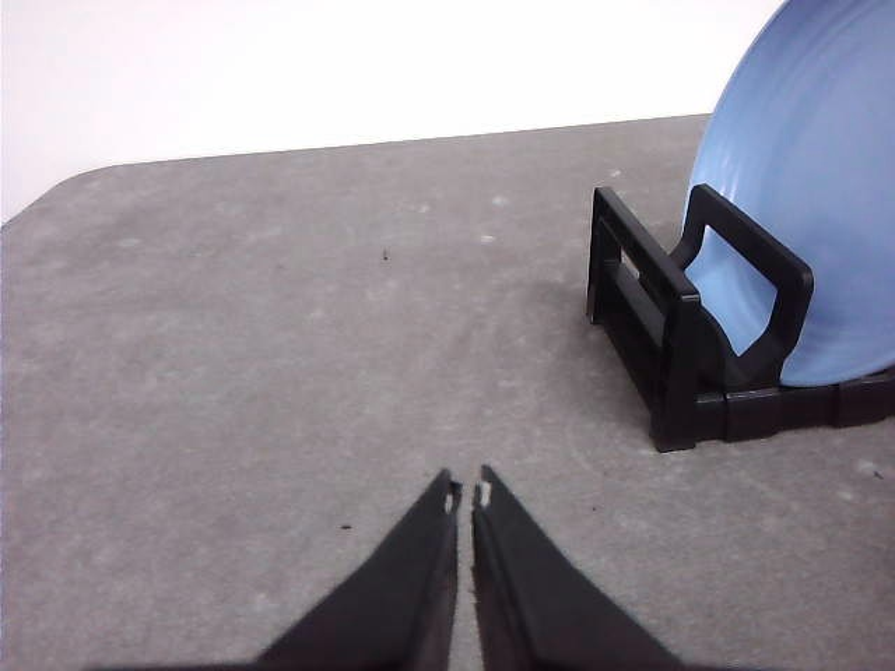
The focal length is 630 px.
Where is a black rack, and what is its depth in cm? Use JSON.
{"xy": [704, 392], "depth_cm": 27.8}
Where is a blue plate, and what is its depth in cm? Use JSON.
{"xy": [797, 147], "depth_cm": 33.4}
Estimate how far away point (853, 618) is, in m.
0.210
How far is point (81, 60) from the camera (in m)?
0.627
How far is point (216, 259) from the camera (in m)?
0.477
